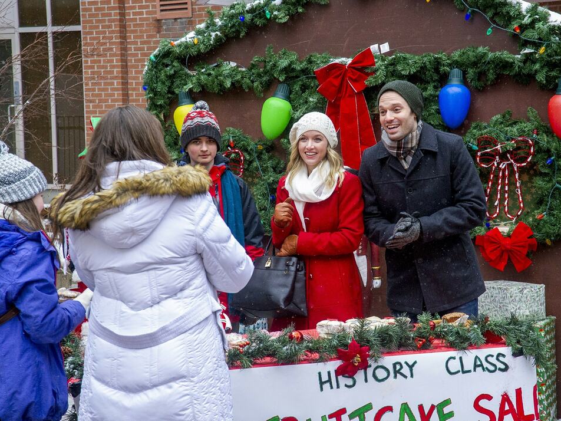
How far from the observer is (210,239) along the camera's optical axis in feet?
7.03

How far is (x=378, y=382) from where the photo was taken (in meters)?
2.73

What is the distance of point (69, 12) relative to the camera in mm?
9123

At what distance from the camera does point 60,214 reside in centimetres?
210

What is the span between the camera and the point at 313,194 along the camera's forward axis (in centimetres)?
353

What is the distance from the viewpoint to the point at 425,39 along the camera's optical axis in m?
4.65

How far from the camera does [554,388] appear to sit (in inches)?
168

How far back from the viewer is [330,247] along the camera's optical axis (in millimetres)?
3438

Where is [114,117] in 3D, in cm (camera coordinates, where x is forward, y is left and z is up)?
(220, 59, 33)

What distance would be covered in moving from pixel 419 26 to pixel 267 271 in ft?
7.72

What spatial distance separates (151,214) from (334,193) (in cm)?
167

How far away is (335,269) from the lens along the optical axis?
356cm

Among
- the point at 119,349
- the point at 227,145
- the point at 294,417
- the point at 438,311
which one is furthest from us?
the point at 227,145

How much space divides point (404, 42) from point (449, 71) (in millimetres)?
443

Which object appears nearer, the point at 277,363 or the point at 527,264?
the point at 277,363

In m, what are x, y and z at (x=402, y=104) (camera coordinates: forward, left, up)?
(3.26, -0.64, 0.56)

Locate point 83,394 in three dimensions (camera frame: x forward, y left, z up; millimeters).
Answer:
(2229, 707, -661)

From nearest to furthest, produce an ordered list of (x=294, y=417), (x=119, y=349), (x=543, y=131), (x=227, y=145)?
(x=119, y=349)
(x=294, y=417)
(x=543, y=131)
(x=227, y=145)

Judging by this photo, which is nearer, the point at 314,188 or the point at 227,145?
the point at 314,188

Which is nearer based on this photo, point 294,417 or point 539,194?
point 294,417

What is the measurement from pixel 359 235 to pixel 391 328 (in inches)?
29.9

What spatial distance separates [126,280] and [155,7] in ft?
22.1

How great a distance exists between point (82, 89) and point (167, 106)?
4.10 metres
